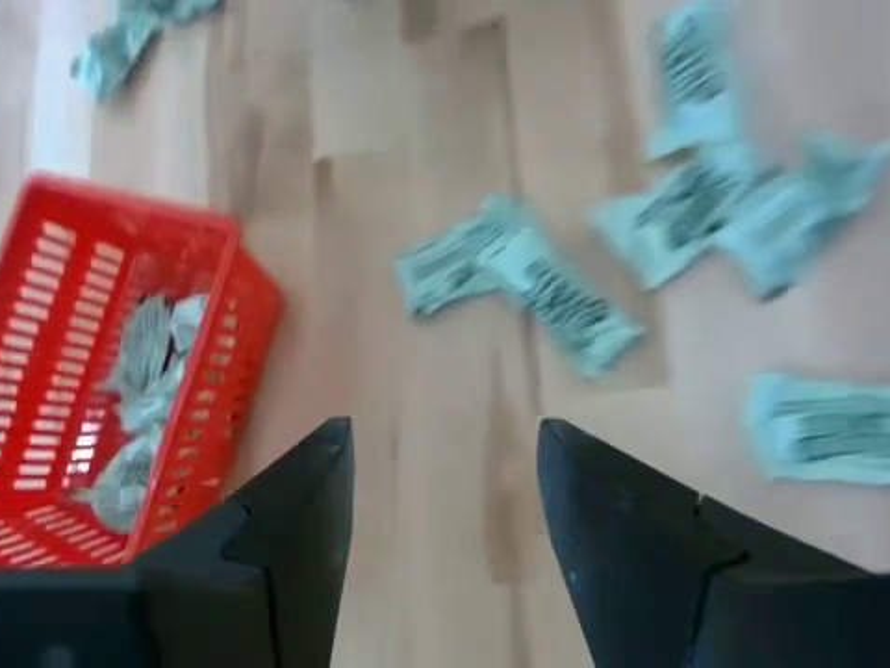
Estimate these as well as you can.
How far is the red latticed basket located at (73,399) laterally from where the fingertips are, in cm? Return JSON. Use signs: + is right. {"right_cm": -15.9}
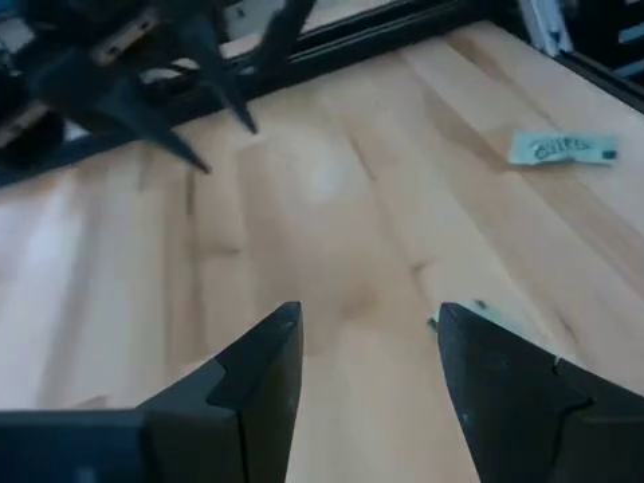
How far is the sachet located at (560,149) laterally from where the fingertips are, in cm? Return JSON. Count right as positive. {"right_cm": 12.9}
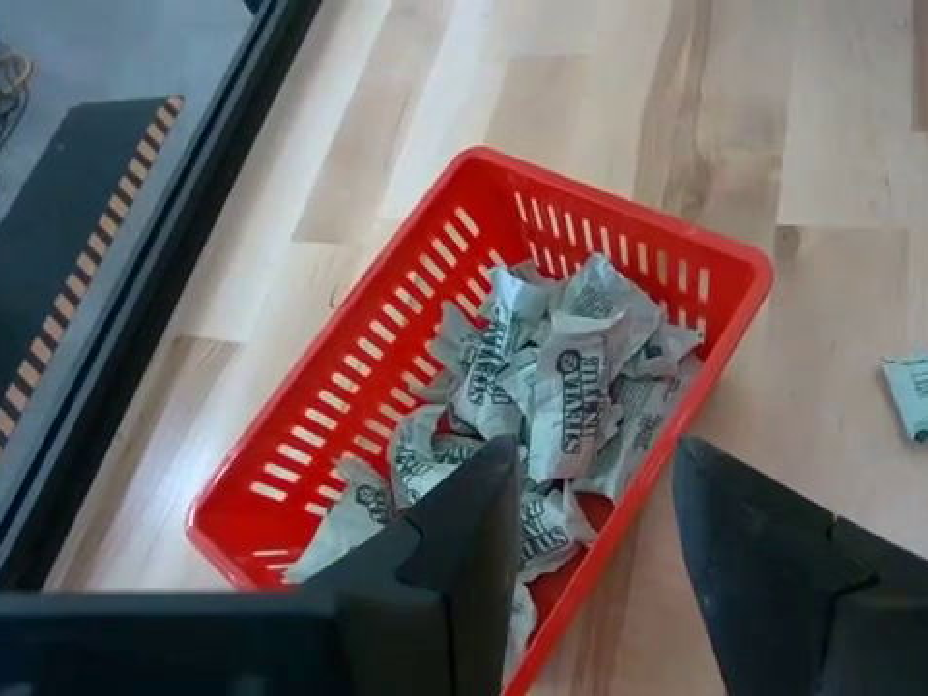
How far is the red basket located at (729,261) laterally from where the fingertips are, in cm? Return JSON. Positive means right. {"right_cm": 4.1}
